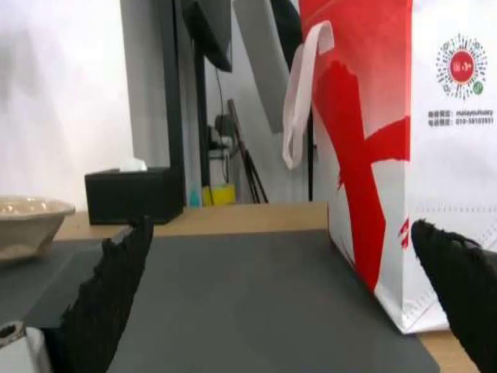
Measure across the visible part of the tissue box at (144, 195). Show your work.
Physical span ≈ 22.6 cm
Opposite edges: (87, 196), (184, 195)
Apparent span = √((184 − 87)² + (196 − 195)²) = 97 px
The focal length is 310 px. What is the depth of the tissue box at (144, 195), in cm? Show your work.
Depth = focal length × physical span / apparent span = 310 × 22.6 / 97 = 72.2 cm
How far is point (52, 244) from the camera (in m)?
0.614
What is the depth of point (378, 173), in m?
0.307
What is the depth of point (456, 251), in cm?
9.5
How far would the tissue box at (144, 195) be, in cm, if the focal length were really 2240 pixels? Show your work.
Depth = focal length × physical span / apparent span = 2240 × 22.6 / 97 = 521.9 cm
